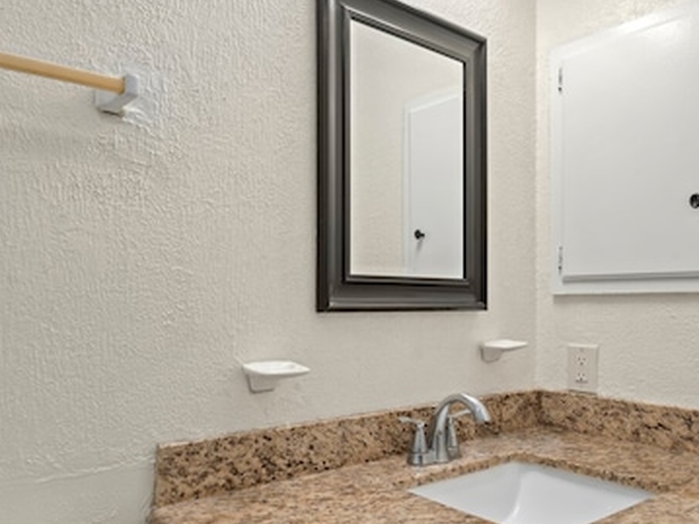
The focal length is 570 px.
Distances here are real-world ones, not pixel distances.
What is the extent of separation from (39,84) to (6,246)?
9.4 inches

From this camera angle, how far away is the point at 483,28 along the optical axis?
58.0 inches

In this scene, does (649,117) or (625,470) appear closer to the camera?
(625,470)

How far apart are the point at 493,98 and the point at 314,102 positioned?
576 millimetres

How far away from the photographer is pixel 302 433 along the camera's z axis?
1.04m

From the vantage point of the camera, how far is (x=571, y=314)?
1519 mm

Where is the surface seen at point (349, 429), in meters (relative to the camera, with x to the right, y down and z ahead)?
(0.00, 0.33, 1.12)

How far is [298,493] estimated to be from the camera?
0.94 meters

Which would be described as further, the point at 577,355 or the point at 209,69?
the point at 577,355

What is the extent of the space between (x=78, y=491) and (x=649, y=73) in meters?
1.45

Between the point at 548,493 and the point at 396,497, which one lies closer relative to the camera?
the point at 396,497

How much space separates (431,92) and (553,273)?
58 centimetres

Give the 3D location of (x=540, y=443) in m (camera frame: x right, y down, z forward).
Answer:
(0.44, 0.42, 1.35)

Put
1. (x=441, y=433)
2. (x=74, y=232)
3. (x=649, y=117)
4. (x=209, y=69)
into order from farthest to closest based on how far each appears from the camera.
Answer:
(x=649, y=117) → (x=441, y=433) → (x=209, y=69) → (x=74, y=232)

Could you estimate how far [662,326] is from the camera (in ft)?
4.49

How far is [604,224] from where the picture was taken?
57.1 inches

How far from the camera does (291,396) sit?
105 centimetres

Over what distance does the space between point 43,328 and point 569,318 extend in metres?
1.25

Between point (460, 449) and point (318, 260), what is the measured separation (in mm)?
530

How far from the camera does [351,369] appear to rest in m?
1.15

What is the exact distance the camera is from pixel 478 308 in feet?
4.57

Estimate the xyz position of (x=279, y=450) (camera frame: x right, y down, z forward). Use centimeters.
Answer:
(-13, 34, 101)

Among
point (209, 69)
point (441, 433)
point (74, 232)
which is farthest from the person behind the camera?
point (441, 433)
